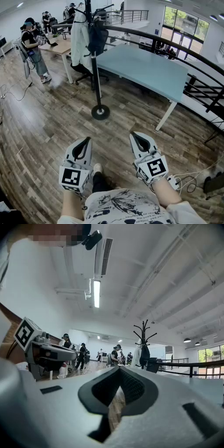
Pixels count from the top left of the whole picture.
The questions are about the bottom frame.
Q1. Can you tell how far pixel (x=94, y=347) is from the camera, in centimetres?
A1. 530.9 centimetres

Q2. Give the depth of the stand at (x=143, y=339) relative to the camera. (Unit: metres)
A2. 0.935 metres

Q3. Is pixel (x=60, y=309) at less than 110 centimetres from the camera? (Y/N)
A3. N

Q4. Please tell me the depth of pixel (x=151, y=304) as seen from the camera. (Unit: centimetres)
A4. 267.9 centimetres

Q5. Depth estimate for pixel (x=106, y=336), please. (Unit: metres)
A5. 5.459 metres

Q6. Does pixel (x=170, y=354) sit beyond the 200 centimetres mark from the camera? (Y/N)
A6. Y

